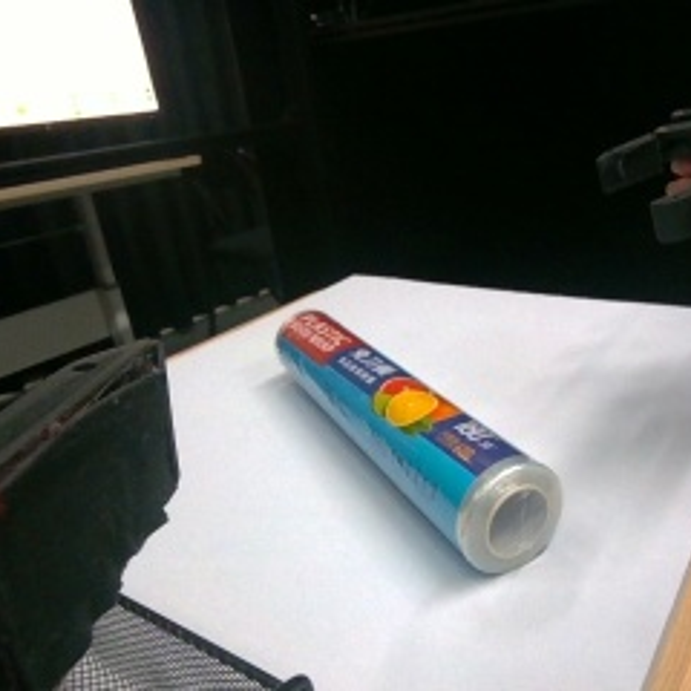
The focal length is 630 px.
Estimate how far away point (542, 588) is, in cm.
30.4
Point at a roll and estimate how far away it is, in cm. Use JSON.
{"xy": [476, 485], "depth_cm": 29.7}
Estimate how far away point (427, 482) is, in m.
0.323
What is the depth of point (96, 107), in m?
1.819
